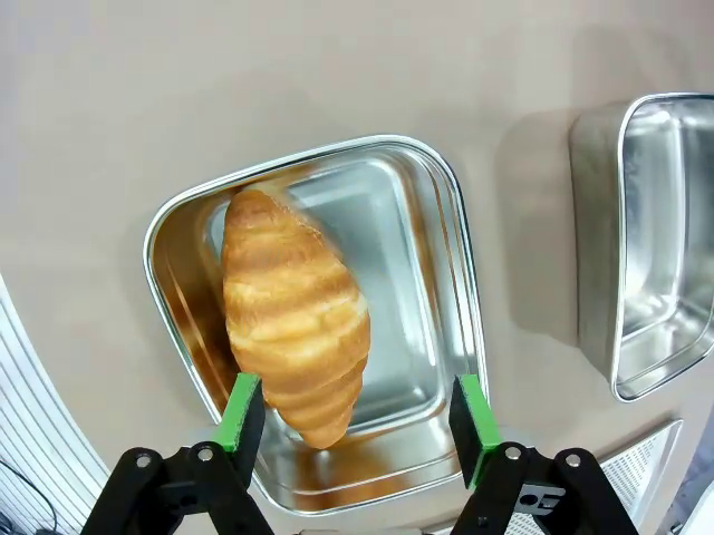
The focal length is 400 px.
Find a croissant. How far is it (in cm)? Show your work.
Location: (292, 313)
Edges: (231, 349), (355, 280)
Apparent span = √((355 − 231)² + (349 − 280)²) = 142 px
Real span ≈ 6.7 cm
Depth = focal length × real span ÷ apparent span = 400 × 6.7 ÷ 142 = 18.9 cm
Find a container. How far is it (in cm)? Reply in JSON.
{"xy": [396, 280], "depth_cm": 21.7}
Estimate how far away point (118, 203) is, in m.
0.188
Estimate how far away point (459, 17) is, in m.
0.177
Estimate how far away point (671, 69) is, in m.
0.194
